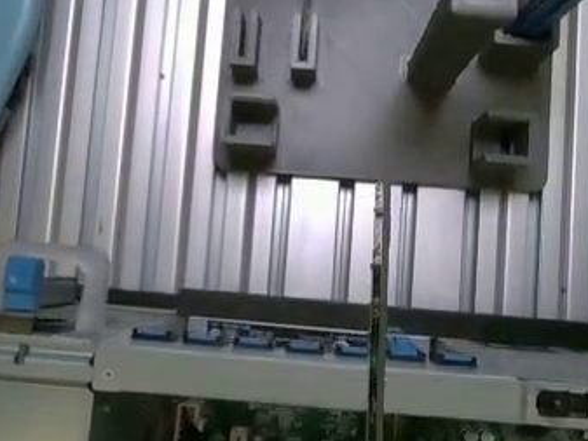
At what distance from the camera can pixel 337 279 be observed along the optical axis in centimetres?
42.6

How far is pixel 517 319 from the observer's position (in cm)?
40.3

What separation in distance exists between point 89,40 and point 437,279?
267mm

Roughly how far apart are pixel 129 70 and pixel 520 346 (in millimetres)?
295

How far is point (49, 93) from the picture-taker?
439mm

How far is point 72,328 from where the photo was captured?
0.903 ft

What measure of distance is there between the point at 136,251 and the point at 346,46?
183 millimetres

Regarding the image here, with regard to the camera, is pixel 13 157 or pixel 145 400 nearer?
pixel 145 400

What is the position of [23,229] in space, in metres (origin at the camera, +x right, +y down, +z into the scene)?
(-0.168, 0.005, 0.432)

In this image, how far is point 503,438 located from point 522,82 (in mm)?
216

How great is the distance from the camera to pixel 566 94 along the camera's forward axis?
17.07 inches

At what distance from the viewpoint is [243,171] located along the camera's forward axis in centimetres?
43.1

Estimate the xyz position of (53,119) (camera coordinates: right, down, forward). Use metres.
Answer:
(-0.152, -0.064, 0.438)

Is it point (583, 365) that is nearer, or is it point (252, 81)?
point (583, 365)

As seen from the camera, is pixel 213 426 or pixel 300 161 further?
pixel 300 161

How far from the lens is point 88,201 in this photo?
433 mm

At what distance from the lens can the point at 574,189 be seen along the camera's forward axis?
42.8cm
